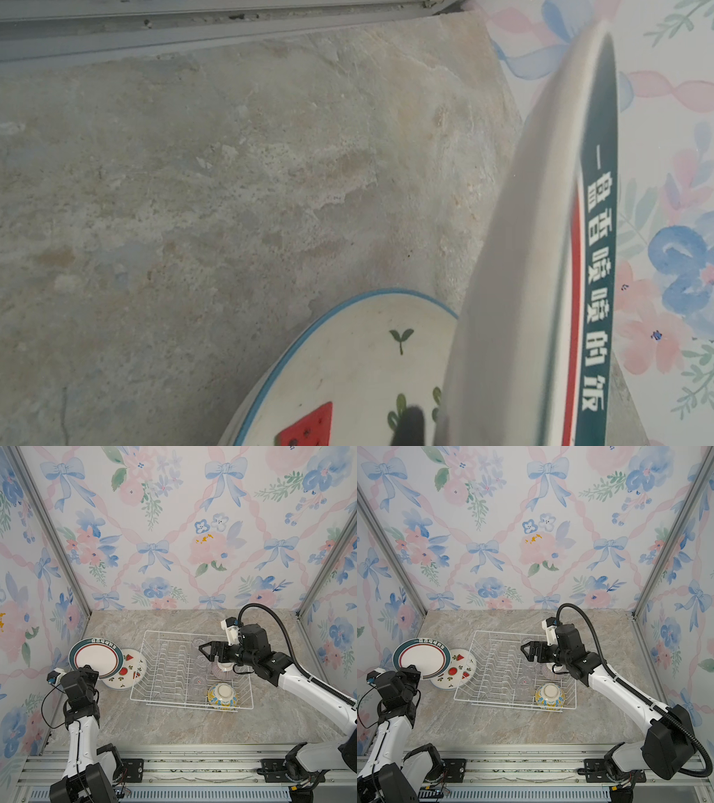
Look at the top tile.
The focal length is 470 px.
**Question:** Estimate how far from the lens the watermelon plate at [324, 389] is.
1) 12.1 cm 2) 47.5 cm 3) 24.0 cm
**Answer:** 3)

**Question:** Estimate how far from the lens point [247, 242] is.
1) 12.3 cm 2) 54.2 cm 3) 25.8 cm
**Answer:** 3)

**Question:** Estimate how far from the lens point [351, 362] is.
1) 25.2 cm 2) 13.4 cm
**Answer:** 1)

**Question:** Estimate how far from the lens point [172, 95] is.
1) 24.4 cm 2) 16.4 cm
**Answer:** 1)

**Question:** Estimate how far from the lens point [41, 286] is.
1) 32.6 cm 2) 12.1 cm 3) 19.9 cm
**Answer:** 3)

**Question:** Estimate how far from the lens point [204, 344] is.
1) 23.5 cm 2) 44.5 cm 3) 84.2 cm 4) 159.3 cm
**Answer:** 1)

